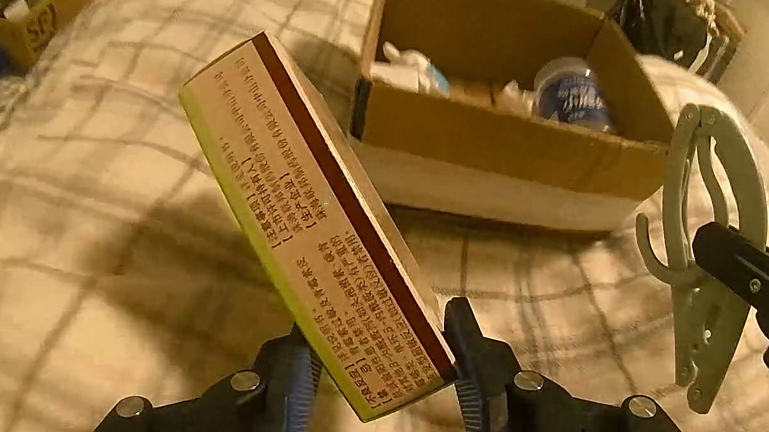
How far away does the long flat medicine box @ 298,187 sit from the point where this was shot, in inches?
about 3.5 in
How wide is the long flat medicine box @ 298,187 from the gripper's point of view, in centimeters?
about 2.9 cm
